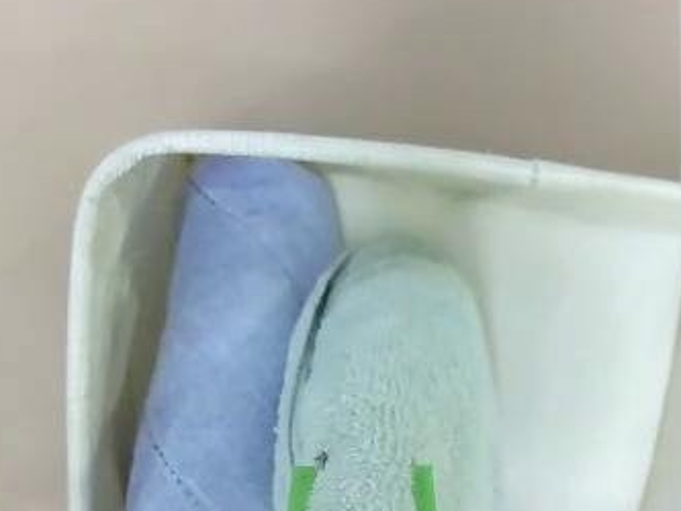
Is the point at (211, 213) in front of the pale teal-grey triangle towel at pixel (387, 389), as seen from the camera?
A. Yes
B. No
B.
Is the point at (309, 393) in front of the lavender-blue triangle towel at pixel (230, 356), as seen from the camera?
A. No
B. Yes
B.
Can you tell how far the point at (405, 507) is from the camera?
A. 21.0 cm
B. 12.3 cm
B.
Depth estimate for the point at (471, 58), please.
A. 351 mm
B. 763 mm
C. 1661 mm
A.
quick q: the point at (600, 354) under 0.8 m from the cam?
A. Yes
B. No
A.
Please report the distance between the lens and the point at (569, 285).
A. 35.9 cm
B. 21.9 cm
A.
